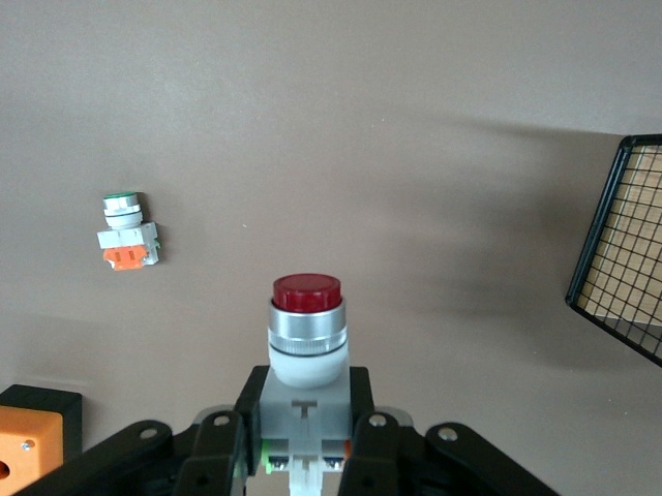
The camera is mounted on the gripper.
Q1. Which of the two, the surface at (x=606, y=475) or the surface at (x=214, y=81), is further from the camera?
(A) the surface at (x=214, y=81)
(B) the surface at (x=606, y=475)
A1. B

Q2. Is it the surface at (x=355, y=43) or the surface at (x=578, y=321) that's closer to the camera?
(A) the surface at (x=355, y=43)
(B) the surface at (x=578, y=321)
A2. A

Q3. how far away is the surface at (x=339, y=228) from the camera in this shot
(A) 17.0 cm
(B) 35.8 cm
A3. B

Q4. Distance of the surface at (x=618, y=49) from the lens?
(A) 17.8 cm
(B) 104.0 cm
(C) 57.8 cm
(D) 32.1 cm
A4. D

Q5. Please report the distance between the lens and the surface at (x=362, y=173).
(A) 17.4 cm
(B) 68.2 cm
(C) 34.5 cm
A5. C

Q6. Estimate the real-world distance between the surface at (x=355, y=43) and the surface at (x=606, y=475).
(A) 32.2 cm
(B) 50.8 cm
A6. B

